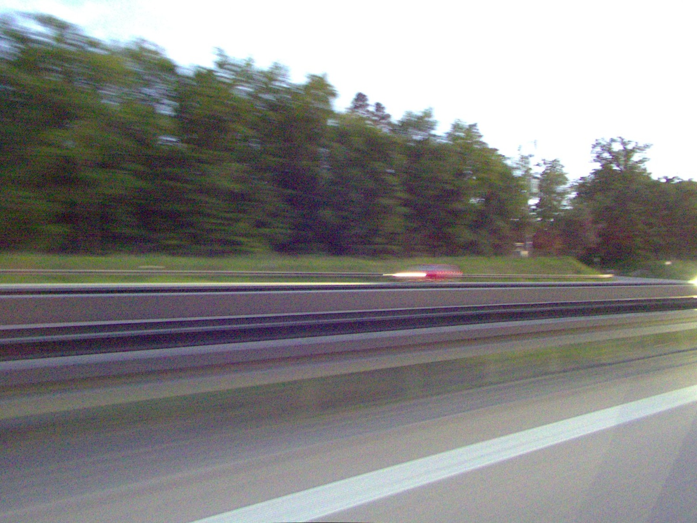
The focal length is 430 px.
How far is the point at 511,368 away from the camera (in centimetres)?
650

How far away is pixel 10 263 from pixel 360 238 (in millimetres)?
30670

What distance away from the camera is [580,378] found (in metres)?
5.87

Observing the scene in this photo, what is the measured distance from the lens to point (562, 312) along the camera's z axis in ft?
29.6

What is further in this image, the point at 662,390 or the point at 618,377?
the point at 618,377

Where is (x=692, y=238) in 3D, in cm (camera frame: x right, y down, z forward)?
(5849, -373, 7652)

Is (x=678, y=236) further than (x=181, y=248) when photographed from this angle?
Yes

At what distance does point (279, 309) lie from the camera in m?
3.75

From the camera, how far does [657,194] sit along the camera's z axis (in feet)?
252

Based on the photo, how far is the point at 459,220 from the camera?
5630 centimetres

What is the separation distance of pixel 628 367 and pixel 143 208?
149ft

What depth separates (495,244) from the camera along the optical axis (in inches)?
2234

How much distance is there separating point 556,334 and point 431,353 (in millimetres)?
2217

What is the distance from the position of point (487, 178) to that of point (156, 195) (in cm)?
3726

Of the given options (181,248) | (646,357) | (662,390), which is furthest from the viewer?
(181,248)

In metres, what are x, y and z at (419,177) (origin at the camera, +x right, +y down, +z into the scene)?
(8.59, -9.90, 53.25)

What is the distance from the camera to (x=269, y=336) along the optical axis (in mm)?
5319

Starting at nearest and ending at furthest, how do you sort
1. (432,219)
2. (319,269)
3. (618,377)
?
(618,377), (319,269), (432,219)

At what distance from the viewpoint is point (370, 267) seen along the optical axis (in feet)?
126

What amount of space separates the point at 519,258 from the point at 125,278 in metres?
43.3

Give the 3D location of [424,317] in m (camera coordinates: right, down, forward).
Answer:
(1.19, 0.85, 6.84)

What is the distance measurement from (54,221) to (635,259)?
81.9 metres
